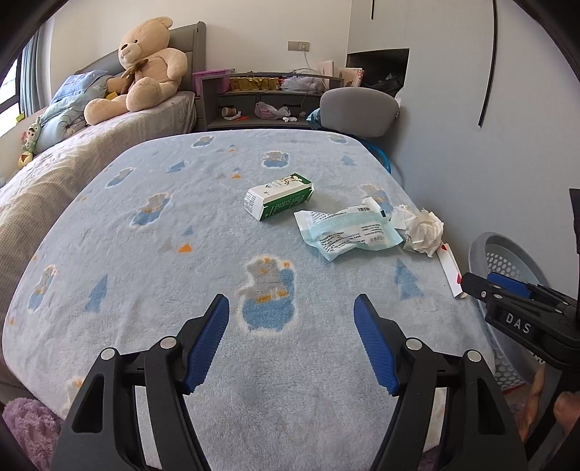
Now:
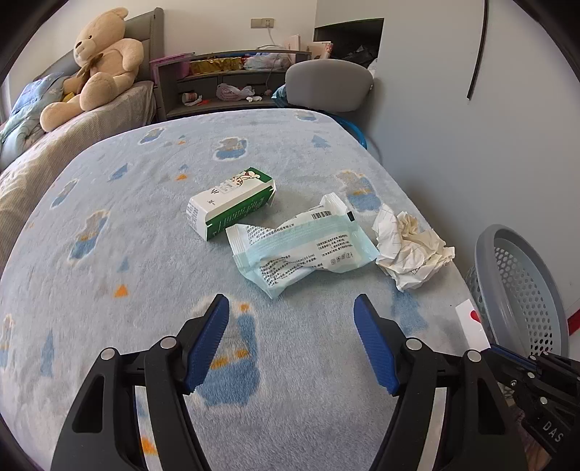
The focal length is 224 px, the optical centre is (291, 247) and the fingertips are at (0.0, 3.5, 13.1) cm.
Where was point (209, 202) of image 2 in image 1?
[264, 192]
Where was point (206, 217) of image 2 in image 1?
[263, 201]
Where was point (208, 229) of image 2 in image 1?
[264, 210]
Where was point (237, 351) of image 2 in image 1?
[278, 292]
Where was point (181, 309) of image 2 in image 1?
[237, 262]
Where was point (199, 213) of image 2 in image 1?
[257, 199]
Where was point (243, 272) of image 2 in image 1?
[287, 243]
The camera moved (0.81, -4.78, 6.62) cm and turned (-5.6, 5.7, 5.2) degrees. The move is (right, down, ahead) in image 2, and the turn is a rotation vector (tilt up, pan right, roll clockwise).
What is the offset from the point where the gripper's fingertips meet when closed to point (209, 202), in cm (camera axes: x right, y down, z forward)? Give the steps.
In image 1: (264, 192)
Lens distortion: small
Corrected for the turn = (264, 192) rotated by (5.6, -5.7, -5.2) degrees = (234, 171)
Shift in y = 171 - 202 = -31 px
Pixels from centre = 171 - 247 = -76 px
Depth = (focal length * move down - pixels from centre * move ahead) / shift = (224 * (-4.78) - (-76) * 6.62) / (-31) = (-1070.72 - (-503.12)) / (-31) = -567.6 / (-31) = 18.3 cm
Right of the camera ~ -7.1 cm
Down from the camera ~ -3.9 cm
Offset = (right, down, depth) - fingertips = (-7.1, -3.9, 18.3) - (0.0, 3.5, 13.1) = (-7.1, -7.4, 5.2) cm
Between the fingers? no
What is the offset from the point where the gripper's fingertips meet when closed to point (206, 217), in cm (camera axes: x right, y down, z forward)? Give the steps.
In image 1: (263, 201)
Lens distortion: small
Corrected for the turn = (263, 201) rotated by (5.6, -5.7, -5.2) degrees = (234, 180)
Shift in y = 180 - 217 = -37 px
Pixels from centre = 180 - 247 = -67 px
Depth = (focal length * move down - pixels from centre * move ahead) / shift = (224 * (-4.78) - (-67) * 6.62) / (-37) = (-1070.72 - (-443.54)) / (-37) = -627.18 / (-37) = 17.0 cm
Right of the camera ~ -6.8 cm
Down from the camera ~ -2.4 cm
Offset = (right, down, depth) - fingertips = (-6.8, -2.4, 17.0) - (0.0, 3.5, 13.1) = (-6.8, -5.9, 3.9) cm
Between the fingers? no
